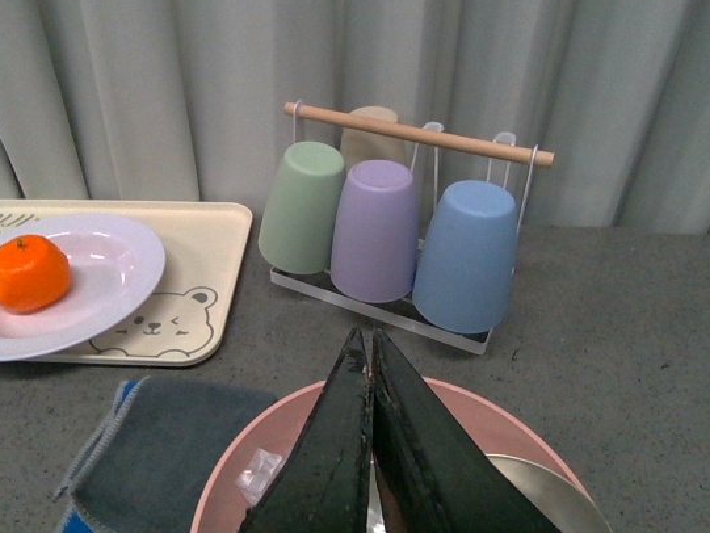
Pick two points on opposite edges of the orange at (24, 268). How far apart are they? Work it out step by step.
Physical size ≈ 7.2 cm
Edge pixels: (10, 240), (43, 306)
Size in the image = √((43 − 10)² + (306 − 240)²) = 74 px
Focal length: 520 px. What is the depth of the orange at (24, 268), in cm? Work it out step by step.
Depth = focal length × physical size / size in the image = 520 × 7.2 / 74 = 50.6 cm
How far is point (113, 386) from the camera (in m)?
0.449
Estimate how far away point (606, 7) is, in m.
0.556
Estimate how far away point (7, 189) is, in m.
0.684
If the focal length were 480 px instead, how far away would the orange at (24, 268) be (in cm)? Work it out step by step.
Depth = focal length × physical size / size in the image = 480 × 7.2 / 74 = 46.7 cm
